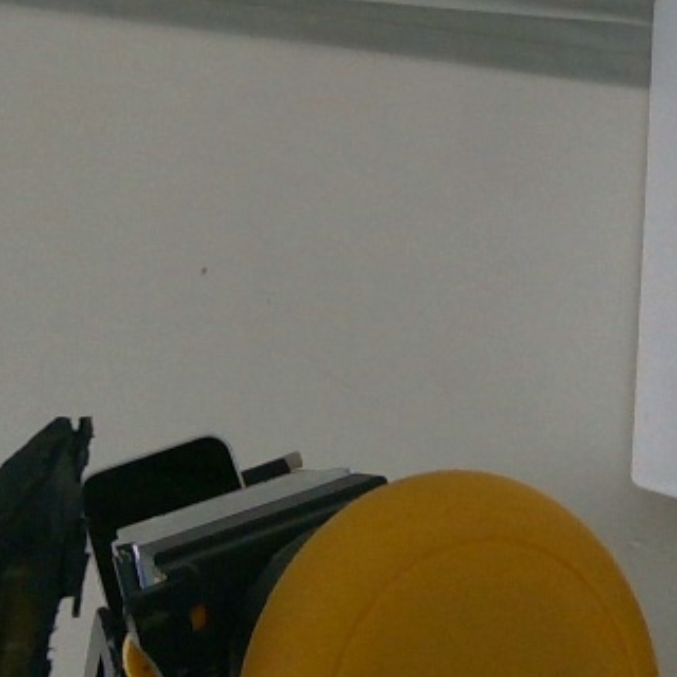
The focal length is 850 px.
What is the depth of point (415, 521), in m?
0.077
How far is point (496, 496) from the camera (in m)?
0.082
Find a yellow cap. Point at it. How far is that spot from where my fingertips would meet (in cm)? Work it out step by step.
Where the fingertips would meet: pixel (385, 421), depth ≈ 10.0 cm
Yellow cap: pixel (455, 601), depth ≈ 7.4 cm
Forward = object depth - fingertip depth = 7.4 - 10.0 = -2.6 cm
Right of the fingertips ≈ 0.4 cm
Down from the fingertips ≈ 1.0 cm
Total distance = √(forward² + right² + down²) = √((-2.6)² + 0.4² + 1.0²) = 2.8 cm
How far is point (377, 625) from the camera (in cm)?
7.3
